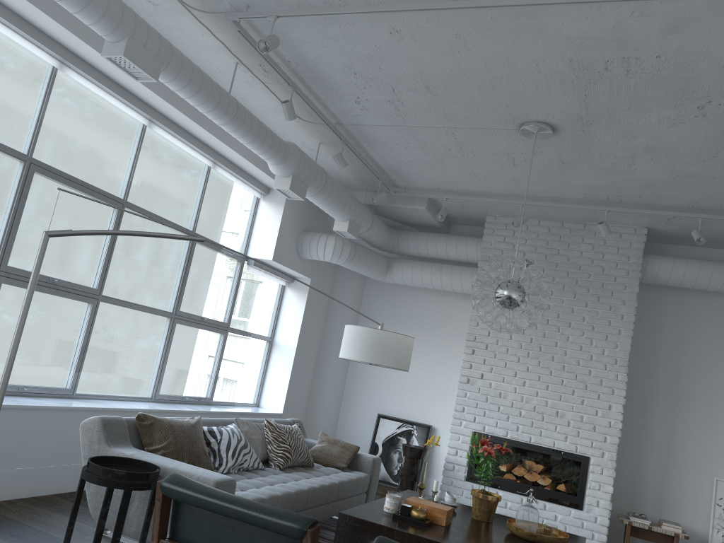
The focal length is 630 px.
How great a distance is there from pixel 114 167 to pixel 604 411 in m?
19.6

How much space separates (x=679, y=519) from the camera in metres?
6.27

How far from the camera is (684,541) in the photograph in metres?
6.21

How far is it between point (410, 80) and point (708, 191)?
2780 millimetres

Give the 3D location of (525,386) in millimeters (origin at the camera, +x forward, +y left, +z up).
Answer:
(6520, -1702, -1195)

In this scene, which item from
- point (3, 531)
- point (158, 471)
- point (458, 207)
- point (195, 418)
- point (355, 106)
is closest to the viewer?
point (158, 471)

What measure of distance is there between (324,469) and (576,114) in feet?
10.8

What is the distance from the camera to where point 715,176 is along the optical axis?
4.89 metres

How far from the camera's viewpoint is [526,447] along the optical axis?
638cm

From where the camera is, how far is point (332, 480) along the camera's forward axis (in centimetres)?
462

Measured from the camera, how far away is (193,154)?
5632 mm

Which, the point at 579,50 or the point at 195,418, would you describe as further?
the point at 195,418

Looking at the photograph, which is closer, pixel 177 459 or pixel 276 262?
pixel 177 459

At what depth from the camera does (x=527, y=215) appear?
6863mm

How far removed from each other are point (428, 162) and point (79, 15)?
331 cm

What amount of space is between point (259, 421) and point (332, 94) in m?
2.65

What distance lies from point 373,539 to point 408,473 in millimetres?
3026

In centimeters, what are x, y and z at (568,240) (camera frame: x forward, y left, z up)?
(668, -220, 34)

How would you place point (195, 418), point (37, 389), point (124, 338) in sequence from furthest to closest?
point (124, 338) > point (37, 389) > point (195, 418)

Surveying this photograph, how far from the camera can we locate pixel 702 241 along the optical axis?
5.57m

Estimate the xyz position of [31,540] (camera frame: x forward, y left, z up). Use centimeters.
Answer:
(333, 176, -143)

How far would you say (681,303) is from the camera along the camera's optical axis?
21.9ft

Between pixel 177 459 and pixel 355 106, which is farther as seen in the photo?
pixel 355 106
